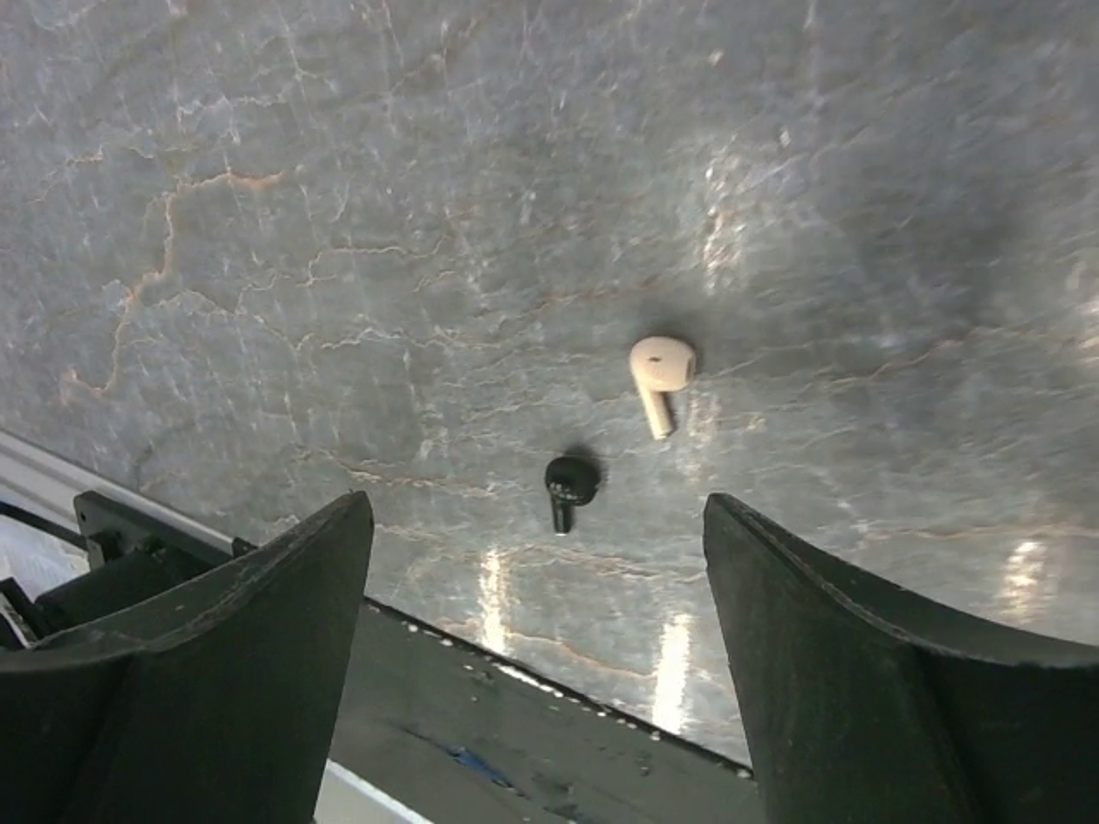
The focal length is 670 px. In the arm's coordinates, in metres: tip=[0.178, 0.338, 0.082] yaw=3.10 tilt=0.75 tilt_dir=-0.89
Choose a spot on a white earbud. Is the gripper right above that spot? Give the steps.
White earbud: at (661, 361)
Where the gripper would land: (653, 423)
Offset right in the image: about 0.005 m
Offset up in the image: about 0.021 m
Image right, in the arm's axes = (cos(yaw), sin(yaw)) = (cos(3.10), sin(3.10)) = (-0.999, 0.042)
Image up, in the arm's axes = (-sin(yaw), cos(yaw)) = (-0.042, -0.999)
Move = offset right * image right + offset up * image up = 0.005 * (-0.999, 0.042) + 0.021 * (-0.042, -0.999) = (-0.006, -0.021) m
New position = tip + move = (0.178, 0.338) + (-0.006, -0.021) = (0.172, 0.317) m
Length of the move = sqrt((-0.006)^2 + (-0.021)^2) = 0.022 m
Lined up (within 0.02 m)? 0.022 >= 0.02, so no
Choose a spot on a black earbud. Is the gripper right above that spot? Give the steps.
Black earbud: at (570, 476)
Where the gripper would land: (653, 423)
Offset right in the image: about -0.026 m
Offset up in the image: about -0.022 m
Image right, in the arm's axes = (cos(yaw), sin(yaw)) = (cos(3.10), sin(3.10)) = (-0.999, 0.042)
Image up, in the arm's axes = (-sin(yaw), cos(yaw)) = (-0.042, -0.999)
Move = offset right * image right + offset up * image up = -0.026 * (-0.999, 0.042) + (-0.022) * (-0.042, -0.999) = (0.027, 0.021) m
New position = tip + move = (0.178, 0.338) + (0.027, 0.021) = (0.205, 0.359) m
Length of the move = sqrt(0.027^2 + 0.021^2) = 0.034 m
Lined up (within 0.02 m)? 0.034 >= 0.02, so no
